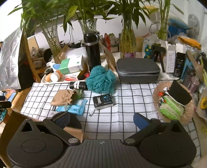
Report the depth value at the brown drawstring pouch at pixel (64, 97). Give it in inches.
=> 15.4 in
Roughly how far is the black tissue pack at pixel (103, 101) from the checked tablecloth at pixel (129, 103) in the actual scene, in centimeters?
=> 10.8 cm
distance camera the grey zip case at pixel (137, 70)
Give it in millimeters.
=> 398 mm
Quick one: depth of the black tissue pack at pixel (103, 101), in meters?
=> 0.369 m
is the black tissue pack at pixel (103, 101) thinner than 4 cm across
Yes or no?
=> No
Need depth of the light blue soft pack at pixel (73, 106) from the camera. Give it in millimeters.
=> 386 mm
